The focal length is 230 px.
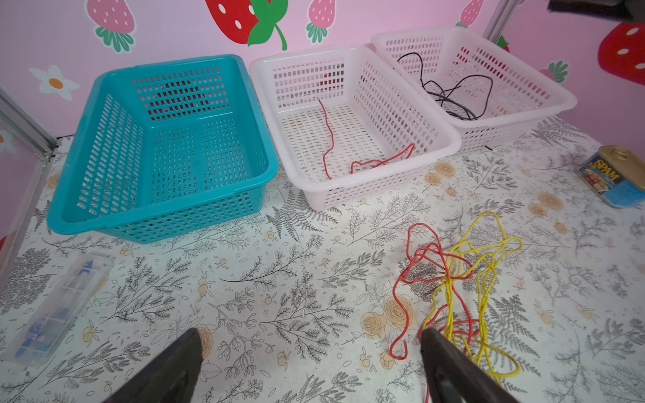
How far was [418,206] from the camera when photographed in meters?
0.395

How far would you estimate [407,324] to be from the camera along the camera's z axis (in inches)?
11.36

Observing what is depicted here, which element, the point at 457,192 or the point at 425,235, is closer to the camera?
the point at 425,235

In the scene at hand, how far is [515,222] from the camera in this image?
380mm

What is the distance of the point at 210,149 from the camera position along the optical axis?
46.2cm

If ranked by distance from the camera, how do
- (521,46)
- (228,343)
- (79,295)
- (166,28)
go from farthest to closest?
(521,46), (166,28), (79,295), (228,343)

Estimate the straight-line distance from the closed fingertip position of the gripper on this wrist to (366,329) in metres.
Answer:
0.226

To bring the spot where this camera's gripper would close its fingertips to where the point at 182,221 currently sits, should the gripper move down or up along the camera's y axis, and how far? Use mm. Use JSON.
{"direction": "up", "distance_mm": 38}

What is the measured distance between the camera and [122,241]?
351 mm

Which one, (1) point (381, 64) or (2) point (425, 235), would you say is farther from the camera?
(1) point (381, 64)

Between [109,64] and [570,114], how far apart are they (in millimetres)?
1042

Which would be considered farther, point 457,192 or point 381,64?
point 381,64

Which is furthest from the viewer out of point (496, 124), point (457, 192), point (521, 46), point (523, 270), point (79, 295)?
point (521, 46)

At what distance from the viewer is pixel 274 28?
50.1 cm

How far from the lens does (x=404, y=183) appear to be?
0.403 m

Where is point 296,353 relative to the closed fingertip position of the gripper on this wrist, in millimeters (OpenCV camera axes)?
(-19, 110, 181)

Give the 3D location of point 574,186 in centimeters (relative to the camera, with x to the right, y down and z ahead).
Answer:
(49.2, -4.5, 42.5)

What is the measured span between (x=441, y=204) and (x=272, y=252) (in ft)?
0.987

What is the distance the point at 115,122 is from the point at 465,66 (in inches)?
30.45

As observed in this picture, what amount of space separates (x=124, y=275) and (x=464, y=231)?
52.3 centimetres

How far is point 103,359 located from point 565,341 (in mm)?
571

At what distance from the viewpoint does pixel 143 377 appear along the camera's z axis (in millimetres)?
69

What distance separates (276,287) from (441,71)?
681 millimetres

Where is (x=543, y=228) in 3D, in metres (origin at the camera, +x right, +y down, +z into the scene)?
(0.383, 0.027, 0.374)

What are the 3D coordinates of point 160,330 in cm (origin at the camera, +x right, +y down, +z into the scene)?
(-19.4, 14.1, 28.6)

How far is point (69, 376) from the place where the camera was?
25.8 cm

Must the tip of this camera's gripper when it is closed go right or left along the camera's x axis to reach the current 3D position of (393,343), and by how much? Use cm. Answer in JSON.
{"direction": "right", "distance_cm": 9.9}
